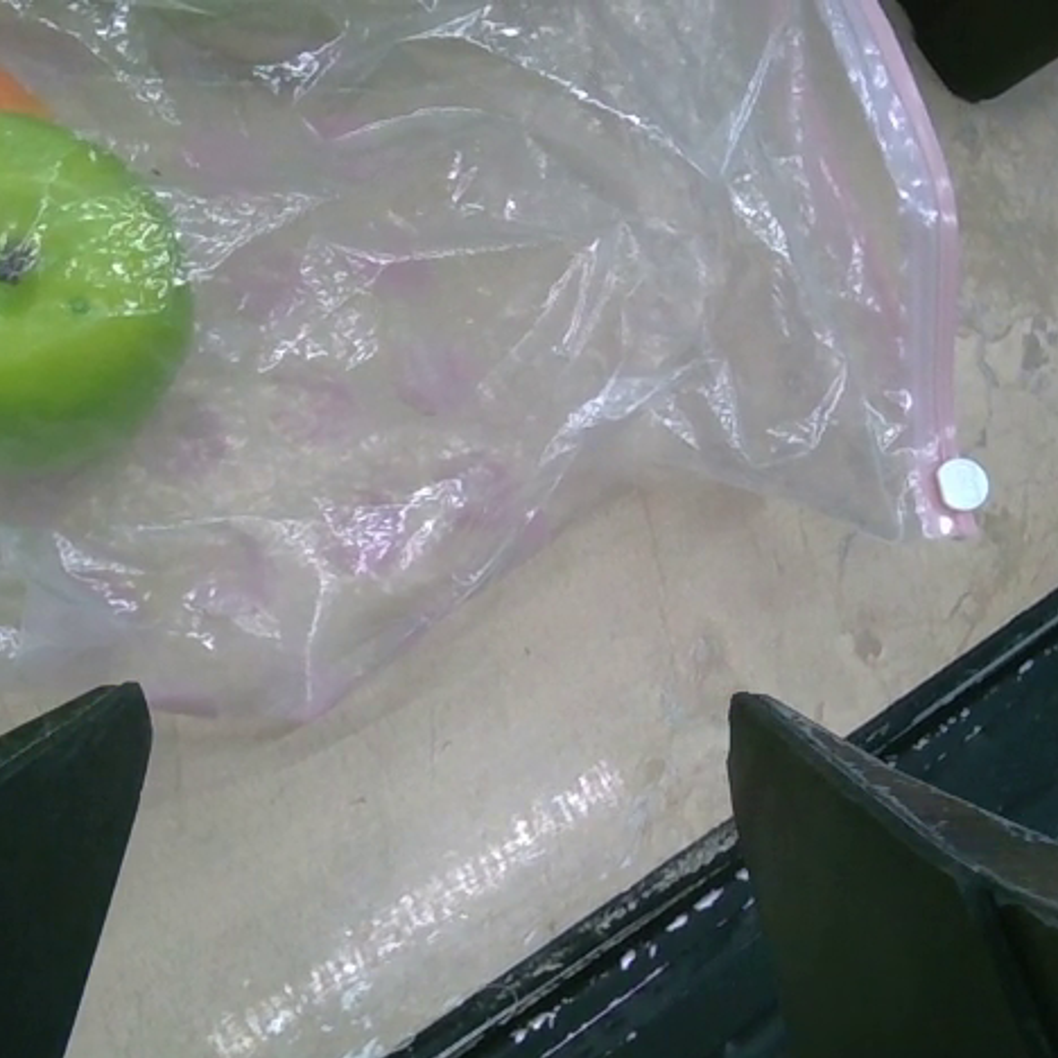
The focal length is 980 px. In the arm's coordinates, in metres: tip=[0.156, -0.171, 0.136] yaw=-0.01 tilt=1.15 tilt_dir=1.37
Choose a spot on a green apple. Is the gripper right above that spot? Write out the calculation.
Green apple: pixel (1, 292)
Going straight down, the gripper lands at: (260, 754)
Gap right in the image ≈ -0.072 m
Gap up in the image ≈ 0.083 m
Image right, in the arm's axes = (cos(yaw), sin(yaw)) = (cos(-0.01), sin(-0.01)) = (1.000, -0.010)
Image up, in the arm's axes = (-sin(yaw), cos(yaw)) = (0.010, 1.000)
Move = gap right × image right + gap up × image up = -0.072 × (1.000, -0.010) + 0.083 × (0.010, 1.000) = (-0.071, 0.084) m
Target = tip + move = (0.156, -0.171) + (-0.071, 0.084) = (0.085, -0.087) m
Distance to move = √((-0.071)² + 0.084²) = 0.110 m
Lined up (within 0.02 m)? 0.110 ≥ 0.02, so no
